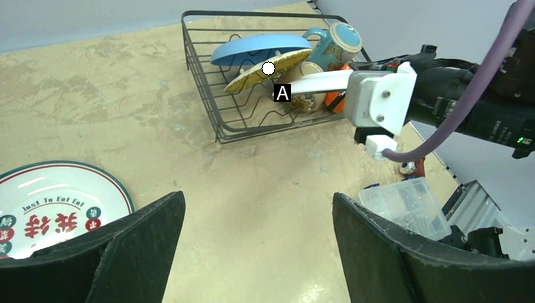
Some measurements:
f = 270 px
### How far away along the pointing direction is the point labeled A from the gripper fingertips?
33.0cm

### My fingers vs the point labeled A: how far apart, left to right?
0.3cm to the right

